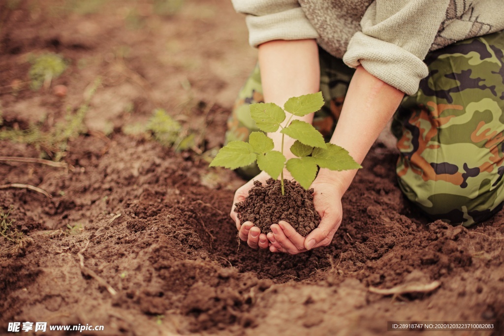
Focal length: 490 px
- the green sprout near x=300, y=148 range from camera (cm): 60
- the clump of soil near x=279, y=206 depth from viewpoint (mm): 630
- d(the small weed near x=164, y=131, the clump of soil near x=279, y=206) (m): 0.37
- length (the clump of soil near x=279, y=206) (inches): 4
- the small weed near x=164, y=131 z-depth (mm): 912
